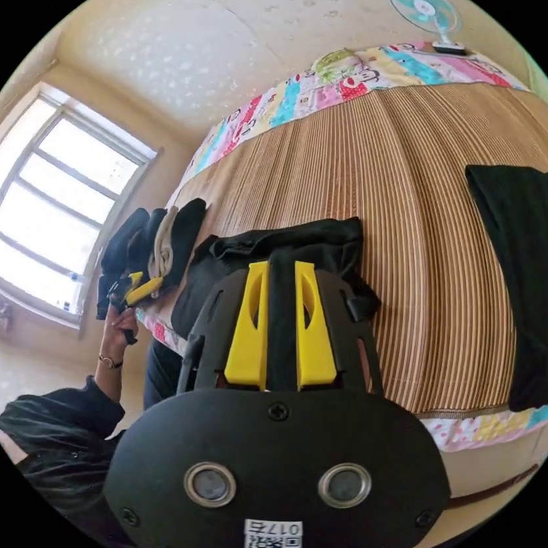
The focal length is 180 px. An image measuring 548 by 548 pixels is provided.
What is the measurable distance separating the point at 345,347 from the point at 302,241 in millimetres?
249

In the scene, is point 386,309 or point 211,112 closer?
point 386,309

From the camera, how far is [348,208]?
0.30 m

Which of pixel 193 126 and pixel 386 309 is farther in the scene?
pixel 193 126

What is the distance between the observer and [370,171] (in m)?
0.29

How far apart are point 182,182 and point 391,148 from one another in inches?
48.26

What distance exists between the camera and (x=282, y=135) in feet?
1.76

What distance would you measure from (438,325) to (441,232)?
13.1cm

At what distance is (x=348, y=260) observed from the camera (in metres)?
0.25

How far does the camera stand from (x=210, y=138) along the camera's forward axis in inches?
45.79

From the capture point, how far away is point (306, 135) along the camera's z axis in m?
0.46

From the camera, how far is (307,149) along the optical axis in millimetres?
434

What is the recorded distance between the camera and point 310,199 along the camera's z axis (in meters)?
0.36

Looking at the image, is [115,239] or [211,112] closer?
[115,239]

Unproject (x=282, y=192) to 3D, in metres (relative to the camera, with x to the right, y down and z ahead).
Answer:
(0.020, -0.199, 0.429)

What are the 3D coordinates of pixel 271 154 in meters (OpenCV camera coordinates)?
(-0.011, -0.384, 0.525)

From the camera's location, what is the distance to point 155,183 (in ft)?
4.47

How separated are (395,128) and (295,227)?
328mm

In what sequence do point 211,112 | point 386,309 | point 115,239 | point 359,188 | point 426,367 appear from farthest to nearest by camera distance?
point 211,112 > point 115,239 > point 359,188 > point 386,309 > point 426,367

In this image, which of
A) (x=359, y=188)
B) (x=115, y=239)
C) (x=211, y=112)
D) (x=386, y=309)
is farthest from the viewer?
(x=211, y=112)

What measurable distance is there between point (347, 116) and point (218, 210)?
50.3cm

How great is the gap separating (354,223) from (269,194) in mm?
259

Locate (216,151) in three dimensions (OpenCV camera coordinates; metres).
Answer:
(-0.341, -0.712, 0.913)
